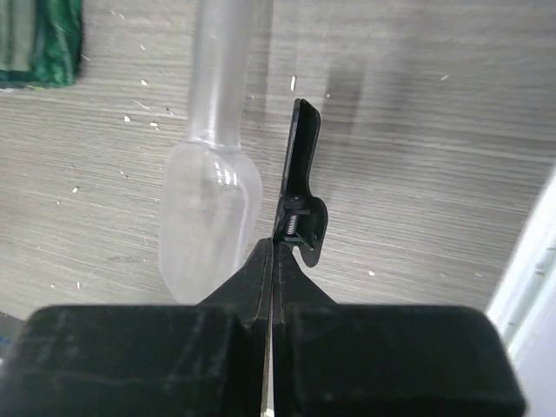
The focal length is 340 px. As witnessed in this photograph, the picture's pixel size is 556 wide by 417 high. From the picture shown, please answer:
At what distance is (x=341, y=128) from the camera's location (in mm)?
191

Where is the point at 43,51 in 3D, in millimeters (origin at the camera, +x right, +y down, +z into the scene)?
(-141, -93, 200)

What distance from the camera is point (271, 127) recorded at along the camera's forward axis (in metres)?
0.203

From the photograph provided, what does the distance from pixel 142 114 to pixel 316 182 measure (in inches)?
4.99

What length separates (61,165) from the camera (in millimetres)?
277

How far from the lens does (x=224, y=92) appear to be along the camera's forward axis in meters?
0.180

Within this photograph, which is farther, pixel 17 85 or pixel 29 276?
pixel 29 276

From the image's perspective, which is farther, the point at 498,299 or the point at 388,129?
the point at 498,299

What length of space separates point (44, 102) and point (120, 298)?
19.0 centimetres

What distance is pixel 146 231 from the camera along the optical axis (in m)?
0.280

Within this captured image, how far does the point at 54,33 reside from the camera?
200mm

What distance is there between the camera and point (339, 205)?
214 millimetres

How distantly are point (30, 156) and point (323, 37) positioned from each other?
0.261 meters

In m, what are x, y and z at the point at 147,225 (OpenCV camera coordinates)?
(-0.108, 0.014, 0.277)

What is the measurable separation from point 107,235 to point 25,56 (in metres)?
0.153

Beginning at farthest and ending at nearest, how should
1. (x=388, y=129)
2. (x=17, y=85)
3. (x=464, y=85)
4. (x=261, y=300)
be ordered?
(x=17, y=85) > (x=388, y=129) > (x=464, y=85) > (x=261, y=300)

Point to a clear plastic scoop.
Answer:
(213, 217)

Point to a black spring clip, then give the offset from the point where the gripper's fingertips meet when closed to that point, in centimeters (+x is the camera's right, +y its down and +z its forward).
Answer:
[300, 165], offset (1.2, -3.7, 0.1)

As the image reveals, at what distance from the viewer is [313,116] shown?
144mm
